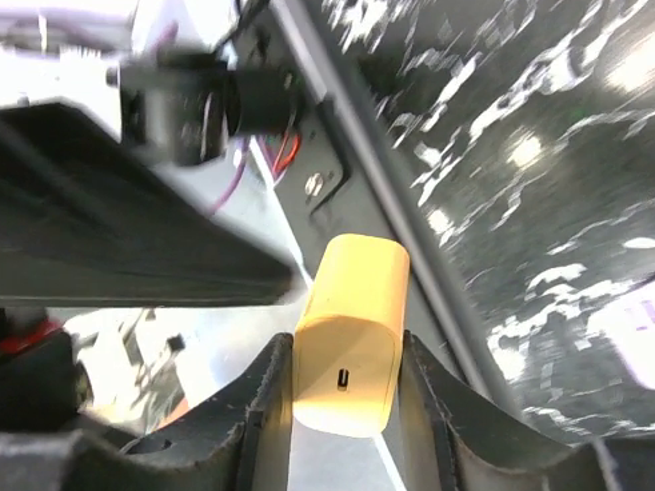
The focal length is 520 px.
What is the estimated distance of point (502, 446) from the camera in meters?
0.067

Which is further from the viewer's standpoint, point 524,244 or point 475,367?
point 475,367

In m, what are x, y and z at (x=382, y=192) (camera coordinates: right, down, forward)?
(0.044, -0.041, 0.416)

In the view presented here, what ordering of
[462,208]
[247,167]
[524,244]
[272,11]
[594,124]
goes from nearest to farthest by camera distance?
[594,124] → [524,244] → [462,208] → [272,11] → [247,167]

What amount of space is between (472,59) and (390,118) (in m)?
0.082

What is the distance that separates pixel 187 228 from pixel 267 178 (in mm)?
420

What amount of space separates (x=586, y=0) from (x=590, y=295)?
160 millimetres

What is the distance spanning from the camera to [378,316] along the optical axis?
0.122m

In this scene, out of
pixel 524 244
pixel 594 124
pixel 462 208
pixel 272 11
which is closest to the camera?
pixel 594 124

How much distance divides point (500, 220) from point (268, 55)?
273 millimetres

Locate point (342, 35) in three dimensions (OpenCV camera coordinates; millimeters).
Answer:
(12, -165, 419)

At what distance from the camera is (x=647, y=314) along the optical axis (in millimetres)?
243

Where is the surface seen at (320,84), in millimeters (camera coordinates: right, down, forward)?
(-5, -136, 451)

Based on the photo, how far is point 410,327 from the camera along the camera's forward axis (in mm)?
417

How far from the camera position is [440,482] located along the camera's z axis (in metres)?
0.073

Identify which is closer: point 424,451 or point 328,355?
point 424,451

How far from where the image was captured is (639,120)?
259mm

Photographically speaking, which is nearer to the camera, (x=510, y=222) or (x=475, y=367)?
(x=510, y=222)

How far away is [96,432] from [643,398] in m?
0.278

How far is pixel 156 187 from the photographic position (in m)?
0.136

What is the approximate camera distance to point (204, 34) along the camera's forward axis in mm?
581

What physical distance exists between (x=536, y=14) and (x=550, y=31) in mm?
13

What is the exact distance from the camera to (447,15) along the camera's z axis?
33.9 cm
